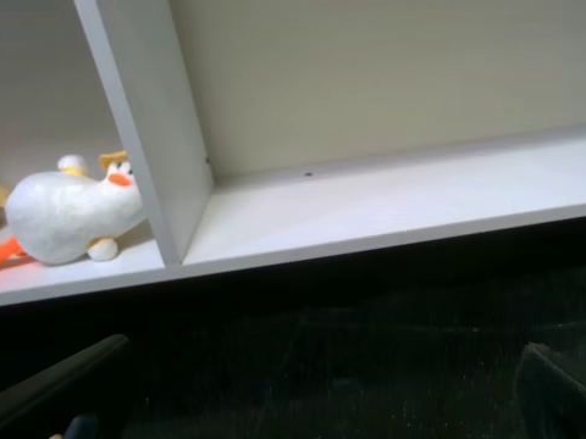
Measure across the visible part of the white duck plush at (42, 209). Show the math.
Actual size ≈ 7.1 cm
Edge pixels: (37, 174), (51, 264)
Apparent size = √((51 − 37)² + (264 − 174)²) = 91 px
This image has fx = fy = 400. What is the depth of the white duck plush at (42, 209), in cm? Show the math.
Depth = focal length × actual size / apparent size = 400 × 7.1 / 91 = 31.2 cm
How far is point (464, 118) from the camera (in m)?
0.448
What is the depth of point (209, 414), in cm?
29.4
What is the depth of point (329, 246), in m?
0.314
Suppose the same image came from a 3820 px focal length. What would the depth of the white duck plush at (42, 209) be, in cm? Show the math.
Depth = focal length × actual size / apparent size = 3820 × 7.1 / 91 = 298.0 cm
